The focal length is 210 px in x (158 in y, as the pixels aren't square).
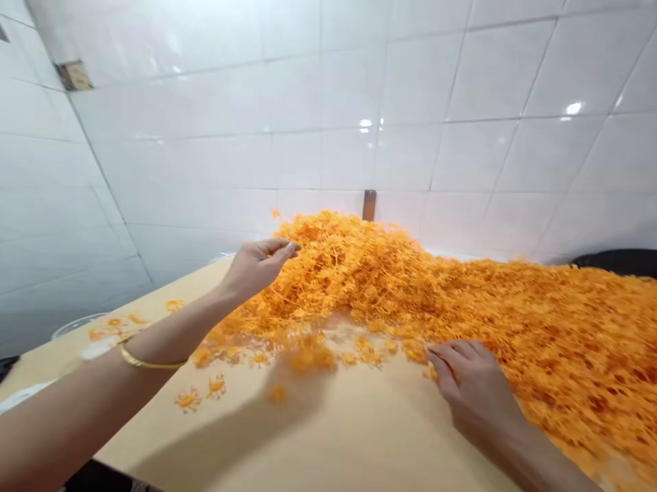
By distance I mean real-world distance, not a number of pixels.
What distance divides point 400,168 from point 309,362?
0.606 m

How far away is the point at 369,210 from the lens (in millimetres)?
625

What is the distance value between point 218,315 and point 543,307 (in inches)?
18.90

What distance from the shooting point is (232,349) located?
0.343 metres

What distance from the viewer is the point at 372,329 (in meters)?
0.392

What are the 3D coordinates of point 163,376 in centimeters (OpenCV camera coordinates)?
(-14.7, 15.4, 18.8)

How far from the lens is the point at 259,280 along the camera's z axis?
22.7cm

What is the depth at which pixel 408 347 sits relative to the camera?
35.3 centimetres

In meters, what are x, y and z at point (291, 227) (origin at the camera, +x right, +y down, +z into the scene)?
(-0.089, -0.057, 0.513)

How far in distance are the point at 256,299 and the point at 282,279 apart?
88 millimetres

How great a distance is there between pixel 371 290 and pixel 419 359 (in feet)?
0.507

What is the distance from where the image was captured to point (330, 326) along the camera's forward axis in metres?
0.405

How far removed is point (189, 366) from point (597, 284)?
2.339ft

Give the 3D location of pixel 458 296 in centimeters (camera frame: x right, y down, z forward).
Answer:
(27.2, 14.1, 45.2)

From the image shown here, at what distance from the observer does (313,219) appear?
0.487m

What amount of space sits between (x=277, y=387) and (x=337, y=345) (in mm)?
118

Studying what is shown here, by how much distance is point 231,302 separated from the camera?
0.214 meters

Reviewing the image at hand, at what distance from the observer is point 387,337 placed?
0.376 metres
